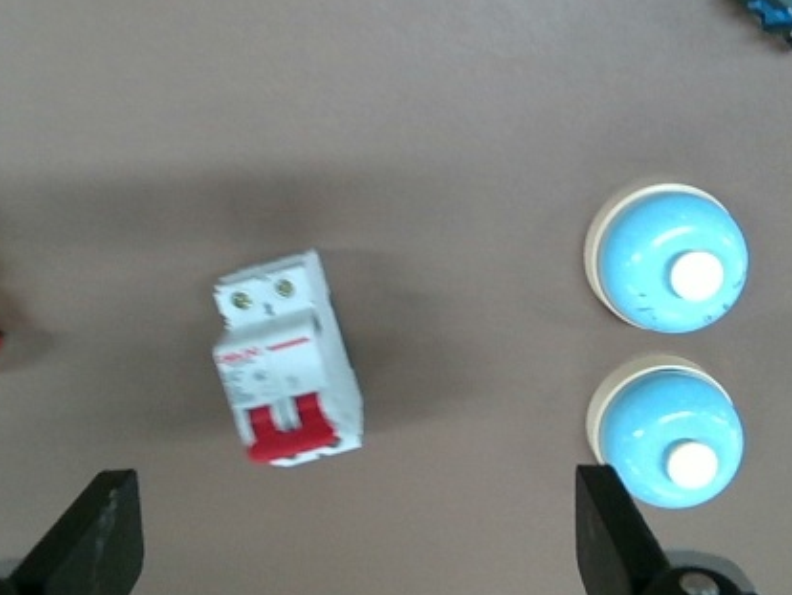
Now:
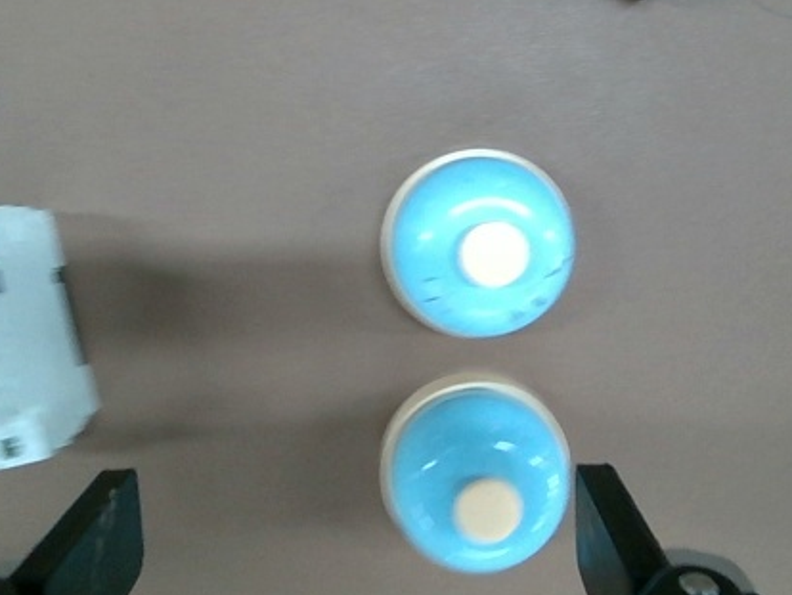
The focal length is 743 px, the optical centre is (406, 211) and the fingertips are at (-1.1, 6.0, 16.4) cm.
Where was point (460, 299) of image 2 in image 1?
[667, 309]
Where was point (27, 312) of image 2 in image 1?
[332, 338]
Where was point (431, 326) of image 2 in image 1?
[635, 325]
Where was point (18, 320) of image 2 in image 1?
[332, 346]
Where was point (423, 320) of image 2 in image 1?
[629, 320]
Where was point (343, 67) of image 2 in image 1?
[548, 119]
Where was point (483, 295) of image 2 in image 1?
[686, 306]
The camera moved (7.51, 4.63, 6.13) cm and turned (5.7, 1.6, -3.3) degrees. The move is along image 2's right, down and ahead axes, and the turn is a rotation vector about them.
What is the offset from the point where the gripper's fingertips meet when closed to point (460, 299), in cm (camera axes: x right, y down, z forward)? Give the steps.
Match in image 1: (667, 309)
Lens distortion: small
With the camera's turn undone = (667, 309) rotated by (-5.7, -1.6, 3.3) degrees = (640, 399)
Parallax in x = 640 − 460 = 180 px
Pixels from centre = 640 − 406 = 234 px
Depth = (focal length × move right − pixels from centre × move ahead) / parallax = (743 × 7.51 − 234 × 6.13) / 180 = (5579.93 − 1434.42) / 180 = 4145.51 / 180 = 23.0 cm
Right of the camera = (x − centre x) × depth / focal length = (460 − 406) × 23.0 / 743 = 1.7 cm
Down from the camera = (y − centre y) × depth / focal length = (299 − 211) × 23.0 / 743 = 2.7 cm
Offset = (right, down, depth) − fingertips = (1.7, 2.7, 23.0) − (-1.1, 6.0, 16.4) = (2.8, -3.3, 6.6) cm
Between the fingers? no
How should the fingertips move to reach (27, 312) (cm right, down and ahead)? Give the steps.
Match in image 1: (332, 338)
Lens distortion: small
With the camera's turn undone = (332, 338) rotated by (-5.7, -1.6, 3.3) degrees = (300, 411)
Parallax in x = 300 − 27 = 273 px
Pixels from centre = 300 − 406 = -106 px
Depth = (focal length × move right − pixels from centre × move ahead) / parallax = (743 × 7.51 − (-106) × 6.13) / 273 = (5579.93 − (-649.78)) / 273 = 6229.71 / 273 = 22.8 cm
Right of the camera = (x − centre x) × depth / focal length = (27 − 406) × 22.8 / 743 = -11.6 cm
Down from the camera = (y − centre y) × depth / focal length = (312 − 211) × 22.8 / 743 = 3.1 cm
Offset = (right, down, depth) − fingertips = (-11.6, 3.1, 22.8) − (-1.1, 6.0, 16.4) = (-10.5, -2.9, 6.4) cm
Between the fingers? no
